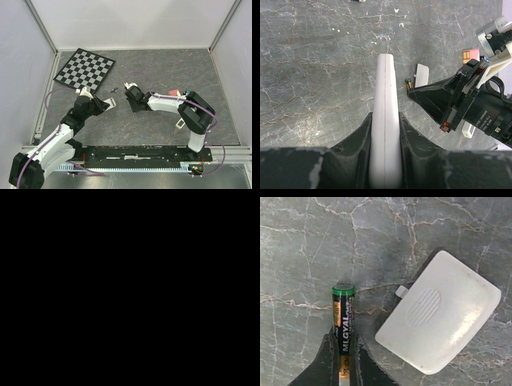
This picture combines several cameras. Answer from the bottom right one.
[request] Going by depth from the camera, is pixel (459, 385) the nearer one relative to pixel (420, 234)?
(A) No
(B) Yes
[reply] A
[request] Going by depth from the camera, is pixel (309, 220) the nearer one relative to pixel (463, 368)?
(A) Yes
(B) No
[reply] A
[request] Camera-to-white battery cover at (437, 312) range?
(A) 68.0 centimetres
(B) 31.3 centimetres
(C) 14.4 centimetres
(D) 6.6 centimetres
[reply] C
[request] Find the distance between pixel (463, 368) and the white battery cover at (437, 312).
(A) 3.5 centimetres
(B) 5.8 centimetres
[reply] A
